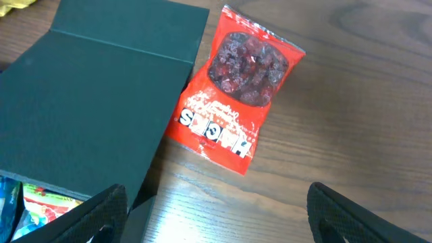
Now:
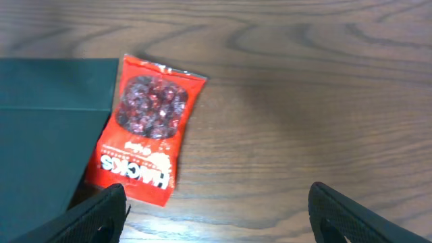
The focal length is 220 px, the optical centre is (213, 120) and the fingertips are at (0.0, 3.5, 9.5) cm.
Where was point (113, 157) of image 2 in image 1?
[195, 113]
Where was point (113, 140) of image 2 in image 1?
[201, 95]
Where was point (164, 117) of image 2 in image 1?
[258, 83]
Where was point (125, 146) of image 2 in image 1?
[212, 104]
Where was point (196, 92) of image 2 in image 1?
[293, 64]
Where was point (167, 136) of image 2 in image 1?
[258, 104]
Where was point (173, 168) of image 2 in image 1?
[256, 138]
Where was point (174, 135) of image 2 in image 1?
[265, 104]
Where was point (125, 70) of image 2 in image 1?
[222, 23]
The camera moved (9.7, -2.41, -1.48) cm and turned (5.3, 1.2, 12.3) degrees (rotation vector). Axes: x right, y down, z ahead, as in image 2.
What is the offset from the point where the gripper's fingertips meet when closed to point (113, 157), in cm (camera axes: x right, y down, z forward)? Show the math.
Match in image 1: (195, 113)
Lens distortion: small
With the camera's turn undone = (195, 113) rotated by (-5.3, -1.2, -12.3) degrees = (191, 138)
Shift in x = 191 − 113 = 78 px
Pixels from centre = 191 − 213 = -22 px
Depth = (focal length × move right − pixels from centre × move ahead) / shift = (220 × 9.7 − (-22) × (-1.48)) / 78 = (2134 − 32.56) / 78 = 2101.44 / 78 = 26.9 cm
Right of the camera ≈ -12.4 cm
Down from the camera ≈ 4.6 cm
Offset = (right, down, depth) − fingertips = (-12.4, 4.6, 26.9) − (0.0, 3.5, 9.5) = (-12.4, 1.1, 17.4) cm
Between the fingers? no
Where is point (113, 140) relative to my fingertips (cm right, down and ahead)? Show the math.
Match in image 1: (201, 95)
Lens distortion: small
With the camera's turn undone = (201, 95) rotated by (-5.3, -1.2, -12.3) degrees = (194, 119)
Shift in x = 194 − 113 = 81 px
Pixels from centre = 194 − 213 = -19 px
Depth = (focal length × move right − pixels from centre × move ahead) / shift = (220 × 9.7 − (-19) × (-1.48)) / 81 = (2134 − 28.12) / 81 = 2105.88 / 81 = 26.0 cm
Right of the camera = (x − centre x) × depth / focal length = (113 − 213) × 26.0 / 220 = -11.8 cm
Down from the camera = (y − centre y) × depth / focal length = (140 − 120) × 26.0 / 220 = 2.4 cm
Offset = (right, down, depth) − fingertips = (-11.8, 2.4, 26.0) − (0.0, 3.5, 9.5) = (-11.8, -1.1, 16.5) cm
Between the fingers? no
